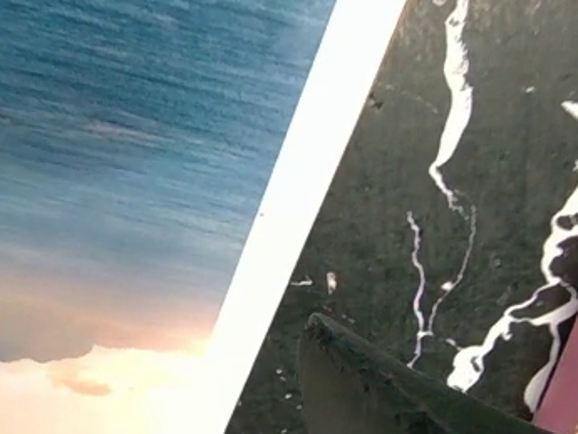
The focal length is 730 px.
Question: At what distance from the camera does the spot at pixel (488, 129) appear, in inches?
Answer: 8.4 inches

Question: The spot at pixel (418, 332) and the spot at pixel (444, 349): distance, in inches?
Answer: 0.5 inches

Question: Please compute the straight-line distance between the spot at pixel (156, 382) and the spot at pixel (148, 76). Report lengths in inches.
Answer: 4.2 inches

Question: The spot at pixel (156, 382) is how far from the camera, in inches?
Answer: 9.3 inches

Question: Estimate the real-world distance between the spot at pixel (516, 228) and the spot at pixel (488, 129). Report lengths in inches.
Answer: 1.4 inches

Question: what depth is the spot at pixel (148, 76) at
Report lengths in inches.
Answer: 7.2 inches

